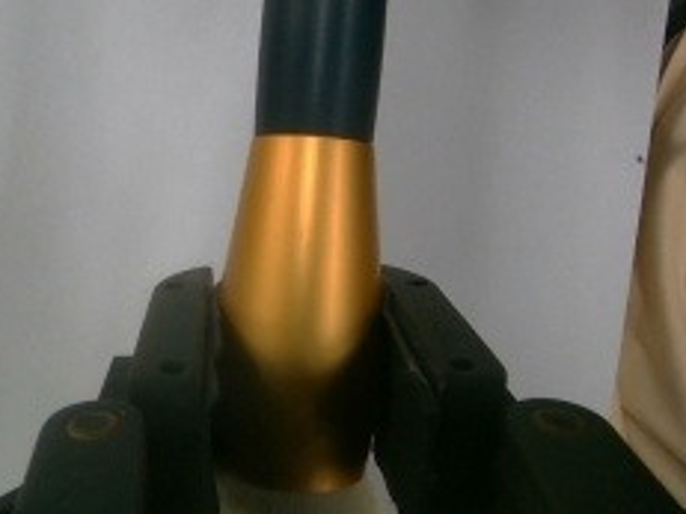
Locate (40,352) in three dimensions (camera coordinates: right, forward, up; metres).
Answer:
(-0.076, 0.151, -0.024)

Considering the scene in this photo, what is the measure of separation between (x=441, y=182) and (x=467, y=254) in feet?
0.070

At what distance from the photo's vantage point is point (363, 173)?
77 millimetres

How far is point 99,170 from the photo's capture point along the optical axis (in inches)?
6.34

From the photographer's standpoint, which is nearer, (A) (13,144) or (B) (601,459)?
(B) (601,459)

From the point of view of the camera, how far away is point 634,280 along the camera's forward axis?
27.4 centimetres

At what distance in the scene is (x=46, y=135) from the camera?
0.158 m

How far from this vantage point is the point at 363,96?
0.076 meters

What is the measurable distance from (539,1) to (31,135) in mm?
152

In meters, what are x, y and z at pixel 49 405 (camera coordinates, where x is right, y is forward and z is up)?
(-0.073, 0.150, -0.037)

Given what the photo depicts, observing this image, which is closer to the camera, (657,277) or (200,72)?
(200,72)

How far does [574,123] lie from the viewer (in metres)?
0.203

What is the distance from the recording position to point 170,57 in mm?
170

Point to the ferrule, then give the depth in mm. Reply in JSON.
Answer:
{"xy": [298, 280], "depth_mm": 73}

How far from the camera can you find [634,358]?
0.894 feet

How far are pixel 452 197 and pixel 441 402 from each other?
127mm

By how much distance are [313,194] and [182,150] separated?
10.5 cm

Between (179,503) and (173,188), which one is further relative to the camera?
(173,188)
